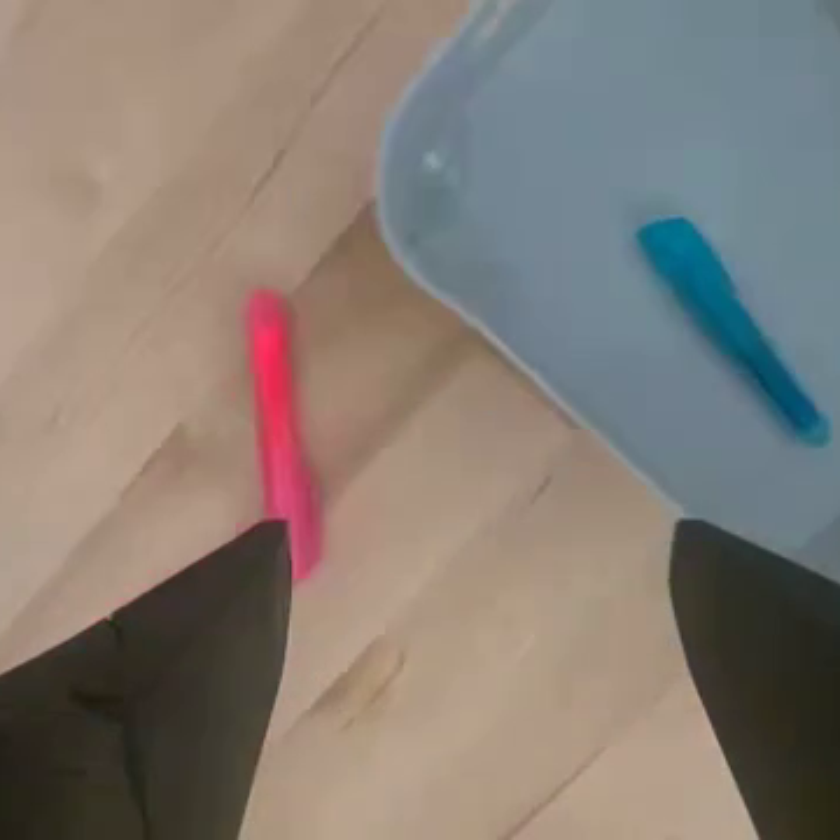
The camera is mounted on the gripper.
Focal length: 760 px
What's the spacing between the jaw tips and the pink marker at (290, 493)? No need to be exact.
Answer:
13 cm.
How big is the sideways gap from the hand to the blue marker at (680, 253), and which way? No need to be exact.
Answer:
6 cm right.
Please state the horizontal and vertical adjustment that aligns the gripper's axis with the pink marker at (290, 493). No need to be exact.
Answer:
5 cm left and 4 cm down.
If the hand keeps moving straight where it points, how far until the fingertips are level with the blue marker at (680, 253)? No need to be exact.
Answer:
13 cm.
